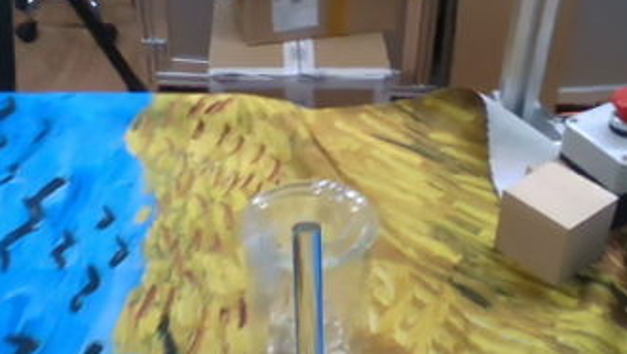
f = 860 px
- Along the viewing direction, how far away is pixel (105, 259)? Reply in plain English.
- Pixel (105, 259) lies at roughly 645 mm from the camera.
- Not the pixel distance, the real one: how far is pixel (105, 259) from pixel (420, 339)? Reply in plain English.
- In the real scene, pixel (105, 259) and pixel (420, 339) are separated by 242 mm, point to point.
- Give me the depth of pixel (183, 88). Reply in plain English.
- Along the camera's viewing axis, pixel (183, 88) is 2308 mm out.
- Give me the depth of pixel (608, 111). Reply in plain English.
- In camera coordinates, pixel (608, 111) has a depth of 693 mm.
